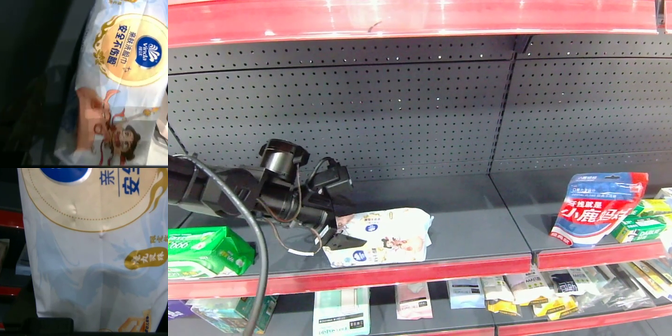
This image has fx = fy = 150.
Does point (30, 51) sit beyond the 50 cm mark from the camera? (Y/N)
N.
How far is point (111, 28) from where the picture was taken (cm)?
12.5 cm.
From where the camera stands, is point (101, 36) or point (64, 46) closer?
Point (101, 36).
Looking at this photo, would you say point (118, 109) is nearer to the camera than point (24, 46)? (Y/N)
Y.
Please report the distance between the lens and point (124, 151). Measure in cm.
11.5 cm.
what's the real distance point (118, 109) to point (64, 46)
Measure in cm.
15.8 cm.
